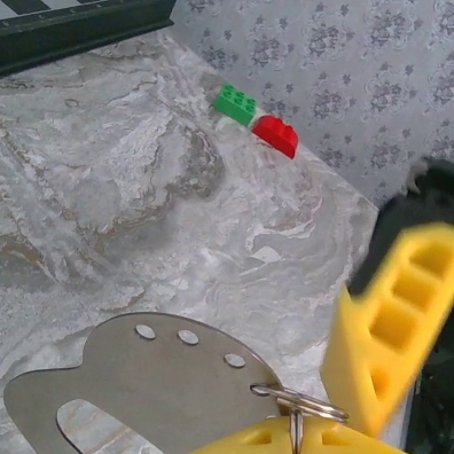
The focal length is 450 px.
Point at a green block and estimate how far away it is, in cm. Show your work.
Location: (232, 102)
Edges: (219, 94), (254, 115)
Span in pixels = sqrt((254 - 219)^2 + (115 - 94)^2) = 41 px
Physical span: about 4.8 cm
Distance from the camera = focal length * physical span / span in pixels = 450 * 4.8 / 41 = 52.7 cm
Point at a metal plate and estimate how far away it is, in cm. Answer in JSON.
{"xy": [179, 392], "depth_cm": 11.0}
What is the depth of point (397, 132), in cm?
65.2
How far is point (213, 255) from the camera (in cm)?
42.1
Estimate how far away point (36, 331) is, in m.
0.29
